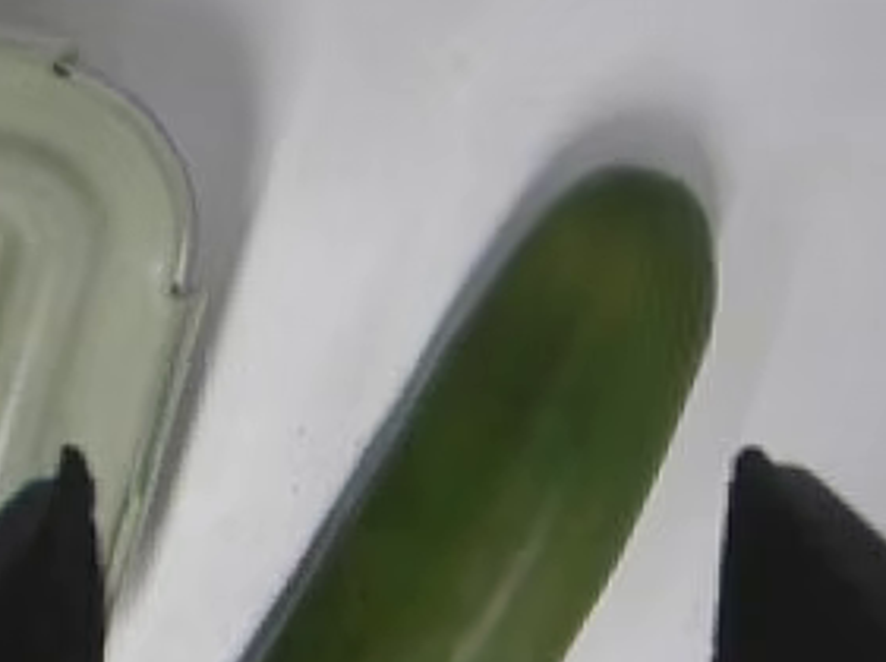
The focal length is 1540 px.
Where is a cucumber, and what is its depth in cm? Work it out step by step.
Position in the image: (449, 594)
Opposite edges: (326, 521), (558, 660)
Apparent span = √((558 − 326)² + (660 − 521)²) = 270 px
Real span ≈ 5.0 cm
Depth = focal length × real span / apparent span = 1540 × 5.0 / 270 = 28.5 cm
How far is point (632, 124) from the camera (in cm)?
29.3
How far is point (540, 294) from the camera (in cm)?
26.9
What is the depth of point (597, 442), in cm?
26.2
